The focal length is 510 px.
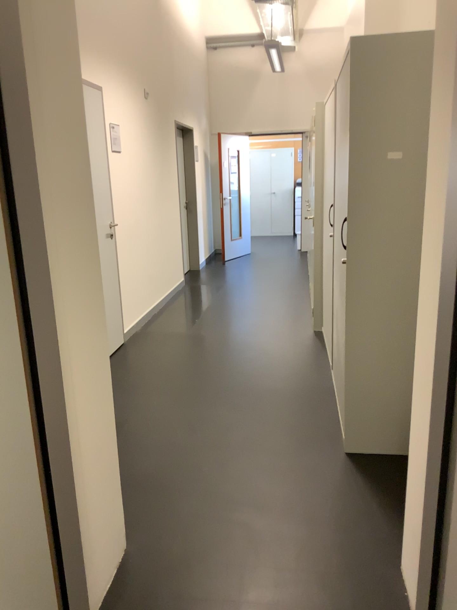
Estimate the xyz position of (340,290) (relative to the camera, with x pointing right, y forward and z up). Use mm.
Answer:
(541, 2422, 36)

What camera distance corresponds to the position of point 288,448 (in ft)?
8.38

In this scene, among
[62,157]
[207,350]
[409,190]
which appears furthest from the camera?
[207,350]

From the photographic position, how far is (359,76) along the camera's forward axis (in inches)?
83.2

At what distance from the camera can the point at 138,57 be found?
15.6 ft

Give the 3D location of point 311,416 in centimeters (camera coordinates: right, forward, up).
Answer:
(48, 288, -67)

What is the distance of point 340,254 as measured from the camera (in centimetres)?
238

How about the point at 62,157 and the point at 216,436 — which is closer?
the point at 62,157

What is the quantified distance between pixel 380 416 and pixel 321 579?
94 cm

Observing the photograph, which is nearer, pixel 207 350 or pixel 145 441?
pixel 145 441

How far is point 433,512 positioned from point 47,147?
1.29 m

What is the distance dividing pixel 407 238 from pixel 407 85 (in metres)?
0.62

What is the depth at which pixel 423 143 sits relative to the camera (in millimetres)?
1918

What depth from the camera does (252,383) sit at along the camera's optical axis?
11.0 feet

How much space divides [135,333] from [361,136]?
2.89 m

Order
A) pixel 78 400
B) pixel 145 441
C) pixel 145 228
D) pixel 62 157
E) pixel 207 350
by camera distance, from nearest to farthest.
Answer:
1. pixel 62 157
2. pixel 78 400
3. pixel 145 441
4. pixel 207 350
5. pixel 145 228

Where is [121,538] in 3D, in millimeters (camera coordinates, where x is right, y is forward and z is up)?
(-393, 1871, -889)

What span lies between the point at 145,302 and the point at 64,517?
3.61m

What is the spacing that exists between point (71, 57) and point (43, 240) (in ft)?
1.79

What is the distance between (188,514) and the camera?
2062 mm

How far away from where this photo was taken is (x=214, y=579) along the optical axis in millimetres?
1728

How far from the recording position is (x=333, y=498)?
215 cm

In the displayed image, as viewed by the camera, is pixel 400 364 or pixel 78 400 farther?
pixel 400 364
